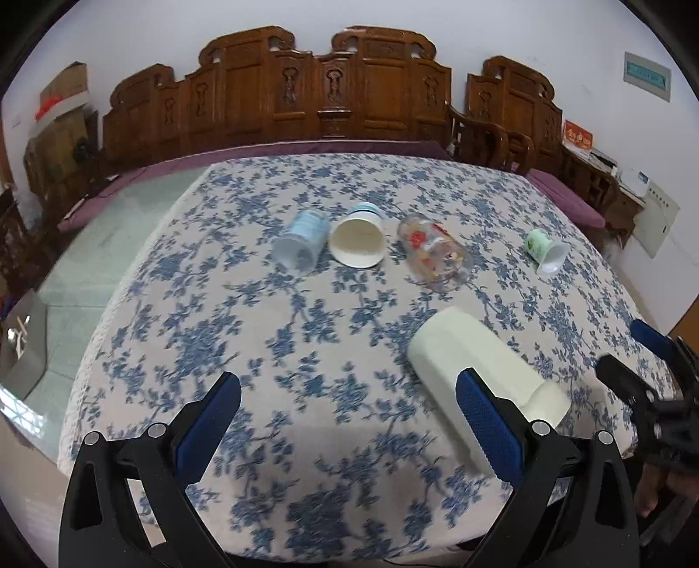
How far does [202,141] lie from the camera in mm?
1115

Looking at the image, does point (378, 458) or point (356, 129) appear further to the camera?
point (356, 129)

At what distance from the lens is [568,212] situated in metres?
0.817

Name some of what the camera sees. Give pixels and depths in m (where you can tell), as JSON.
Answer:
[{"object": "tall cream-coloured cup", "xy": [466, 341], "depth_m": 0.199}, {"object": "pale blue plastic cup", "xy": [302, 244], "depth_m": 0.307}, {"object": "small green-and-white cup", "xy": [545, 251], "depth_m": 0.336}, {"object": "clear printed glass", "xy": [437, 253]}, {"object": "white paper cup", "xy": [358, 240], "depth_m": 0.329}, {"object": "blue-flowered white cloth", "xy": [271, 315], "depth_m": 0.292}]

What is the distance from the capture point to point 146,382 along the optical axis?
0.220 metres

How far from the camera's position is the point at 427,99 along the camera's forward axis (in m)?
1.055

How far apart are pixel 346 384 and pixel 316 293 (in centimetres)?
12.0

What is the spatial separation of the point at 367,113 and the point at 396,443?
137.5cm

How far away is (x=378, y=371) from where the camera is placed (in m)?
0.250

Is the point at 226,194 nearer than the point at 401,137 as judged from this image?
Yes

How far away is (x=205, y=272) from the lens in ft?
1.098

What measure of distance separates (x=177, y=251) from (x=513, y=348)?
50.0 centimetres

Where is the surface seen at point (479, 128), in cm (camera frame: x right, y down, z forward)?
(51.0, -65.8, 80.8)

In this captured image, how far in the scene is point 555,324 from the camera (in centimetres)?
29.1

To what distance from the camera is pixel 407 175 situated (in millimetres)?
577

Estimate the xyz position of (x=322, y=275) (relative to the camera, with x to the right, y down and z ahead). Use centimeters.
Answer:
(-3.4, -2.7, 33.6)

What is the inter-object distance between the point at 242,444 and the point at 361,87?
1437 millimetres
